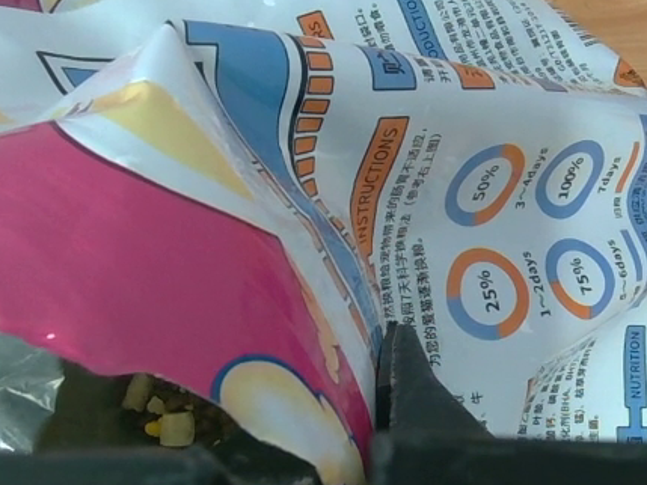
> By what amount is the point at (448,411) deeper than the point at (168,457)? In millimeters, please. Write numbers in words.
fifty-four millimetres
> how far the point at (332,146) from the point at (255,192)
In millimeters, please. Write numbers in words.
thirty-seven millimetres
> For this image, determine the depth of the point at (413,365). In millimeters, please. Write numbers in words.
one hundred thirteen millimetres
> Which of the point at (131,258) and the point at (255,192) is at the front, depth-wise?
the point at (131,258)
> What is the distance between the camera and the point at (331,428)? In millimeters, please. Write numbers in words.
eighty-six millimetres
